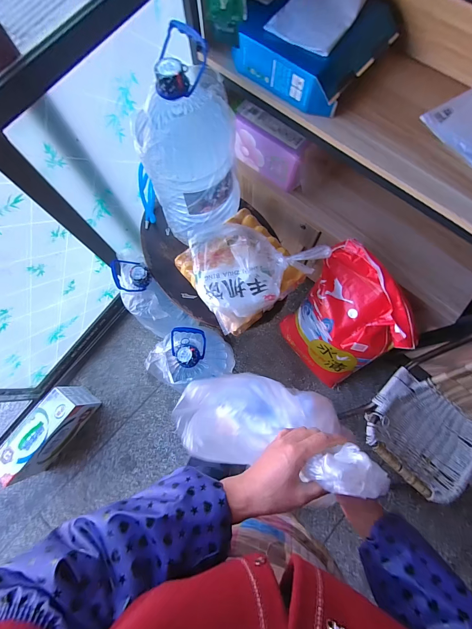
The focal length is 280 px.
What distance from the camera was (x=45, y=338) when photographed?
104.9 cm

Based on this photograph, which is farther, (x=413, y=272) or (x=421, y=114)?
(x=413, y=272)

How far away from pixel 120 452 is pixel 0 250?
2.934 feet

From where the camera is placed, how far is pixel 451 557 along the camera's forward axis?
41.99 inches

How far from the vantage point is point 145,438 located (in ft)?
3.969

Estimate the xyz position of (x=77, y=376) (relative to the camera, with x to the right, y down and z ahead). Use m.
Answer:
(-0.698, 0.275, 1.256)

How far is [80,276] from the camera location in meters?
1.005

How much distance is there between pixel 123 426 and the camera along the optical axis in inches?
48.36

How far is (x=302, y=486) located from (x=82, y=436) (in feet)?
3.960

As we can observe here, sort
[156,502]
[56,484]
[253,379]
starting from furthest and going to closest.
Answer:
[56,484] > [253,379] > [156,502]

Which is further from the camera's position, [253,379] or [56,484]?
[56,484]

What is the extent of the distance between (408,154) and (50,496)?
167.1cm

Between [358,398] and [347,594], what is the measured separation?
3.526ft

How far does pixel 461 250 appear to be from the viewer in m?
0.875

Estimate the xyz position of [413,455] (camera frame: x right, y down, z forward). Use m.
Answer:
(0.558, 0.443, 0.895)

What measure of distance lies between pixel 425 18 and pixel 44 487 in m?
1.873

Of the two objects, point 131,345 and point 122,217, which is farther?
point 131,345

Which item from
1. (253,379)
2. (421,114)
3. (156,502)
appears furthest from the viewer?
(421,114)

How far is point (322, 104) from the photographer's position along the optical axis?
60.7cm

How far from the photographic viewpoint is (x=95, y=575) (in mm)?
249

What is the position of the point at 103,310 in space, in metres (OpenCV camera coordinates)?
(-0.580, -0.016, 1.245)

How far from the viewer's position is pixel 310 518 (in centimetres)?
111.2

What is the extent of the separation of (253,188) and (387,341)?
69.2 cm
